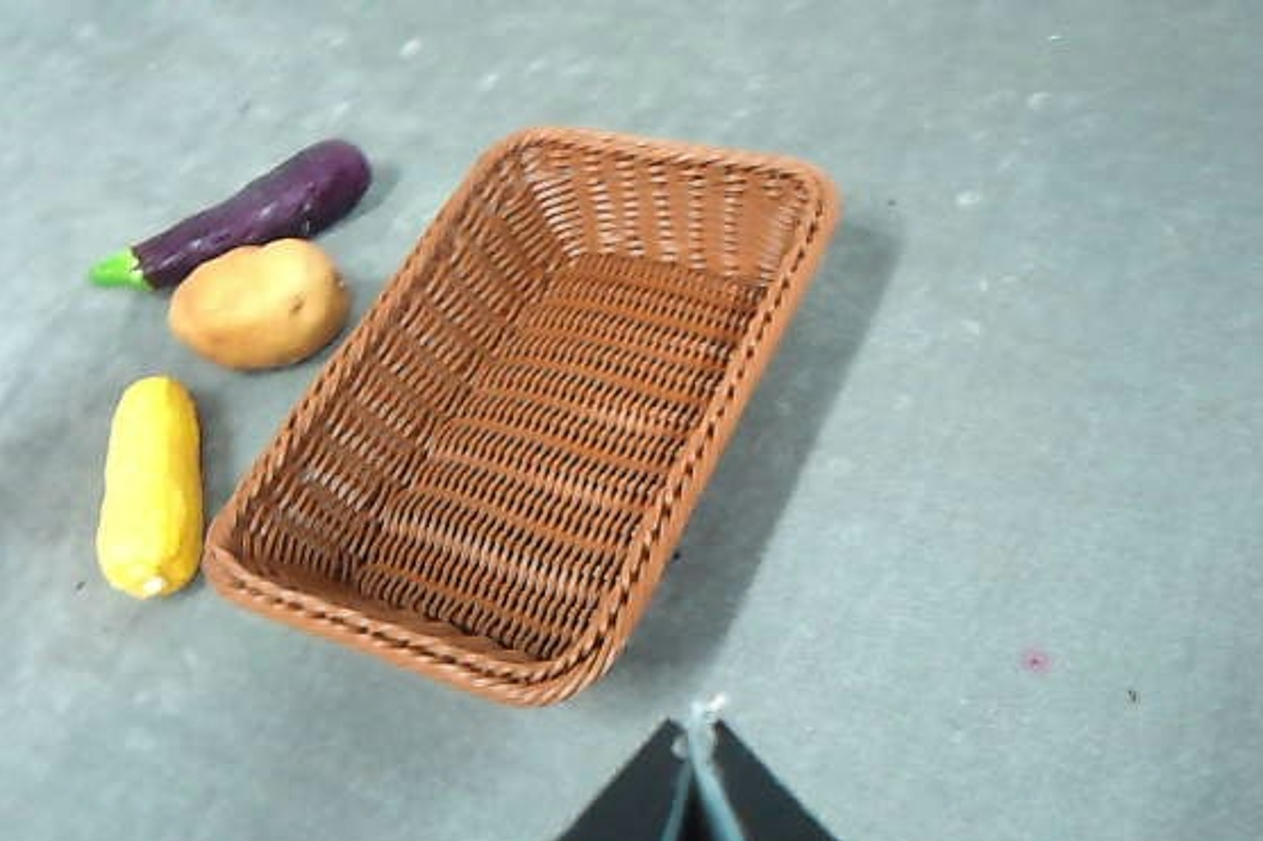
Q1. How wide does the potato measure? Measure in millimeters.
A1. 86 millimetres

